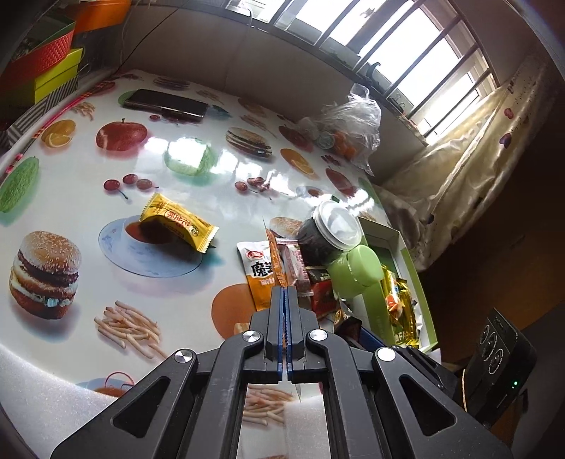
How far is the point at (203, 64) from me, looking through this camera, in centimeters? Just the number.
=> 39.9
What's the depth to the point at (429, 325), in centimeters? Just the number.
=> 30.5
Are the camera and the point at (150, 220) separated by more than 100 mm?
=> Yes
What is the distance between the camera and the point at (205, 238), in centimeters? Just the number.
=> 21.2
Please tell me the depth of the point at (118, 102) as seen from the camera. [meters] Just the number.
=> 0.253
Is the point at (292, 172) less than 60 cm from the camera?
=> Yes
